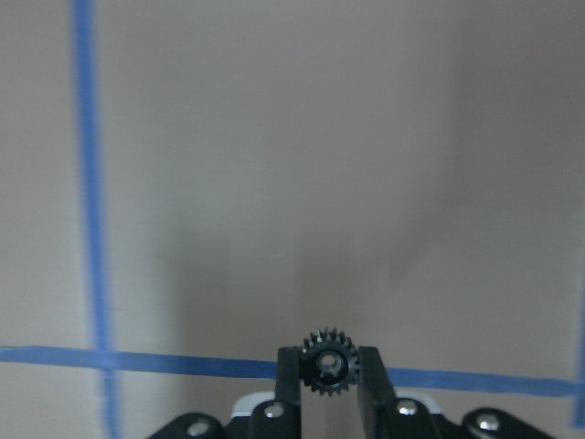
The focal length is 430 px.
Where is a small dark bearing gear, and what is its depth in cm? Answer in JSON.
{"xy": [330, 361], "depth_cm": 15.3}
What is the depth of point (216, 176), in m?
0.204
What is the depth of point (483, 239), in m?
0.206
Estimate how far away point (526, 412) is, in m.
0.221
